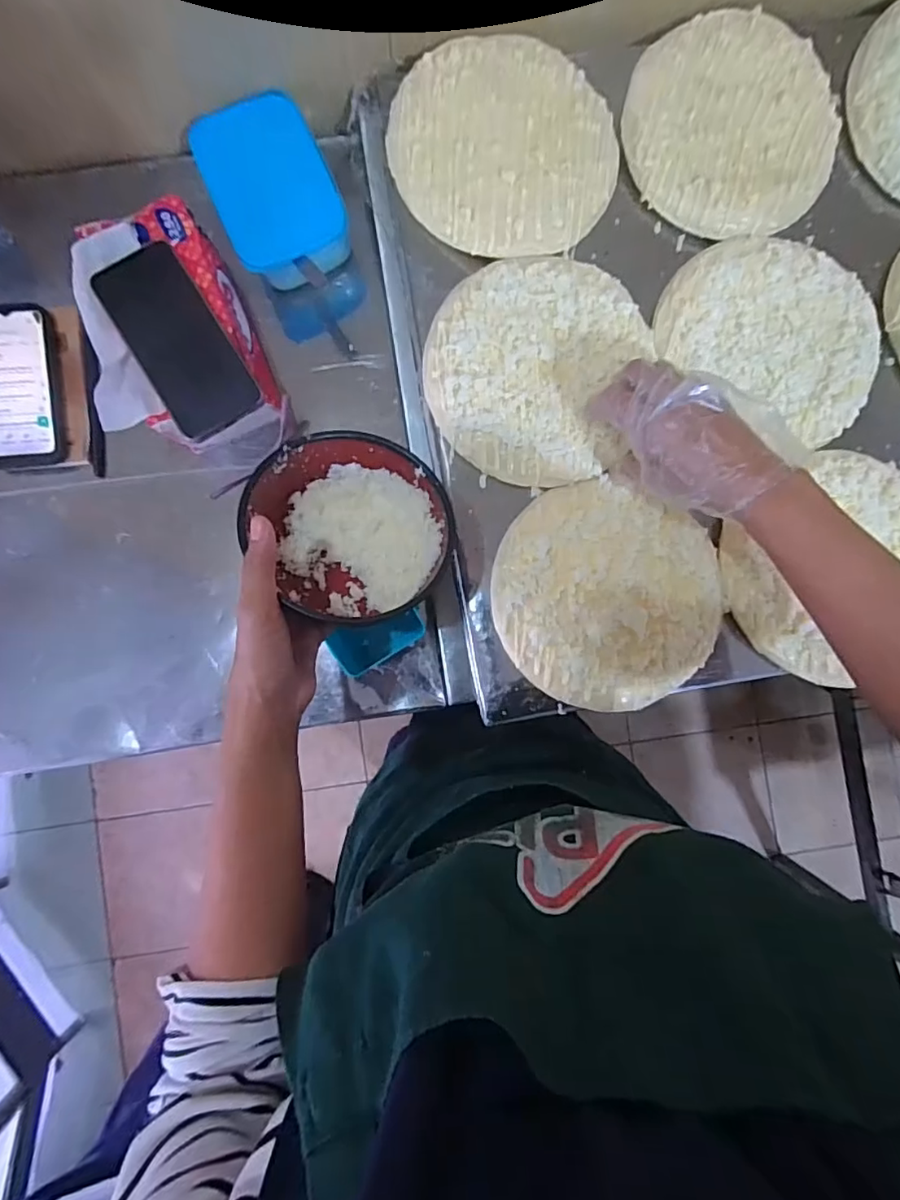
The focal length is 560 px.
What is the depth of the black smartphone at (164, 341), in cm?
48.6
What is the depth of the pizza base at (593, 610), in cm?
47.8
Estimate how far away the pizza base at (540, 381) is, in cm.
48.3
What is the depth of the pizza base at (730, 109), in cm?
51.2
